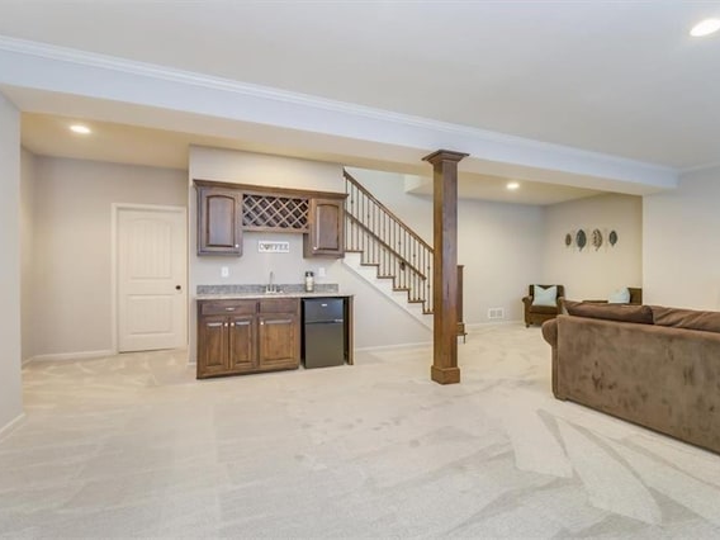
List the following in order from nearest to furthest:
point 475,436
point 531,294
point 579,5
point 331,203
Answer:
1. point 579,5
2. point 475,436
3. point 331,203
4. point 531,294

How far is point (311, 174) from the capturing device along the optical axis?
5.21 metres

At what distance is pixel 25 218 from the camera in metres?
4.90

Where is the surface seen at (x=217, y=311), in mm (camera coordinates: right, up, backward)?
(-1547, -451, -4263)

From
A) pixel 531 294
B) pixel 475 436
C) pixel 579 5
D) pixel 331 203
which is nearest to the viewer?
pixel 579 5

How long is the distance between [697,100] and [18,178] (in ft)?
18.8

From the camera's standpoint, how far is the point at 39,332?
519 cm

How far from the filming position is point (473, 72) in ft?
9.62

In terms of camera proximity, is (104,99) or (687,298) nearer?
(104,99)

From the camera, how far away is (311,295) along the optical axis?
4.67 meters

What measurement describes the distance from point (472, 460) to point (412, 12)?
273cm

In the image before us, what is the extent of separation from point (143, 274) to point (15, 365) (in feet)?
9.26

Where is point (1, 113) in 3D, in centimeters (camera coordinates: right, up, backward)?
(-256, 112, -287)

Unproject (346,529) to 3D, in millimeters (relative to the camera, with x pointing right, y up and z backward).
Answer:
(-58, -1189, -1761)

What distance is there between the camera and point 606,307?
10.2ft

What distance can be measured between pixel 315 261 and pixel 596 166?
4.02 meters

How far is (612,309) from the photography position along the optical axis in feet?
9.96

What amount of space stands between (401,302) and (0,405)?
14.3 ft

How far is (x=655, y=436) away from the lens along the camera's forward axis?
8.61ft

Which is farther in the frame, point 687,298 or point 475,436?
point 687,298

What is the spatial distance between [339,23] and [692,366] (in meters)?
3.19

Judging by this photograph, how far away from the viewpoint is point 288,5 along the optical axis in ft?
7.37
